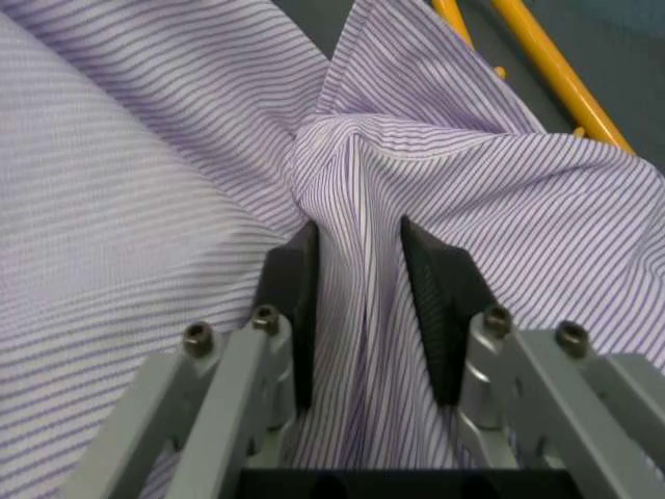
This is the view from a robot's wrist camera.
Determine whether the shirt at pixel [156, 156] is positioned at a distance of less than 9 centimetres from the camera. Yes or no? no
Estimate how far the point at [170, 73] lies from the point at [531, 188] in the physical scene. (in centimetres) 16
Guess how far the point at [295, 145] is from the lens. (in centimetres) 15
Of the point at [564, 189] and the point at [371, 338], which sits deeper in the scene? point at [564, 189]
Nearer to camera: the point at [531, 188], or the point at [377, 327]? point at [377, 327]
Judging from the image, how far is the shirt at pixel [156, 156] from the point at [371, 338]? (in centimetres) 10
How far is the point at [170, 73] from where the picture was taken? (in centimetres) 14
